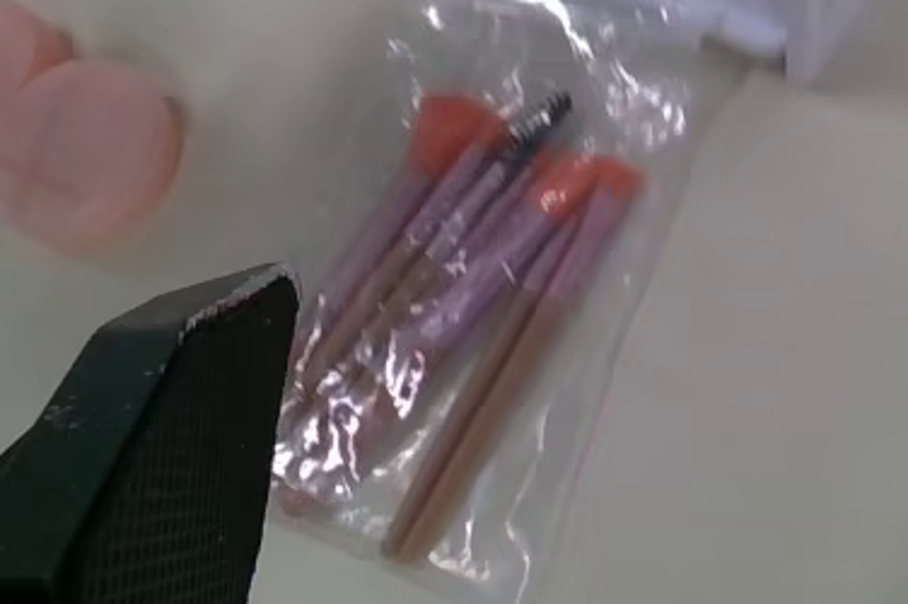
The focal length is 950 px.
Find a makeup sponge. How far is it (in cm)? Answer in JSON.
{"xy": [83, 151], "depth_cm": 26.4}
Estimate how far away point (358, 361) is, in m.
0.220
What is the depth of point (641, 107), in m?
0.237
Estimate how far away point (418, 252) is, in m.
0.227
